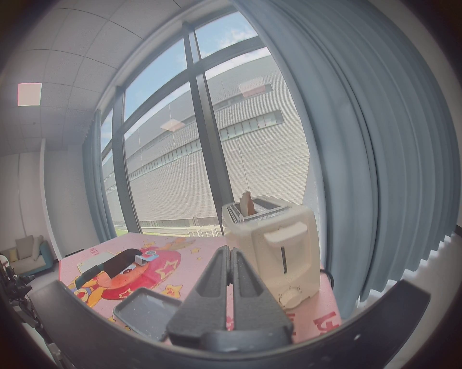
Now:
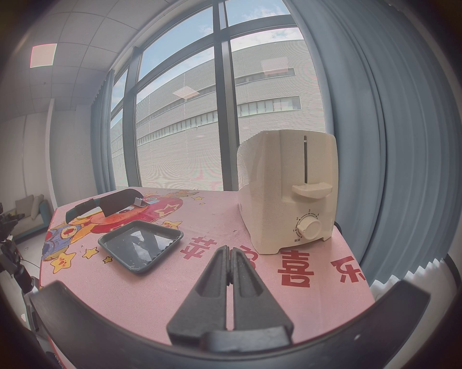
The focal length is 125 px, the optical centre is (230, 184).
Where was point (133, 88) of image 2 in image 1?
[120, 128]
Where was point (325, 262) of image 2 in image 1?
[309, 321]
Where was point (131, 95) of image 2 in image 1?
[119, 134]
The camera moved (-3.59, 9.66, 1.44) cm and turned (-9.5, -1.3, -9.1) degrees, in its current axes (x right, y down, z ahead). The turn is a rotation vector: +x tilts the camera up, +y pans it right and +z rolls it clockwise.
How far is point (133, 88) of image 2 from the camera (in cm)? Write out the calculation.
Match in image 1: (120, 128)
Lens distortion: too large to triangulate
Depth ≈ 114.2 cm
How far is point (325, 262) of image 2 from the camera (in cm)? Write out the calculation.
Match in image 1: (309, 321)
Lens distortion: too large to triangulate
Depth ≈ 11.9 cm
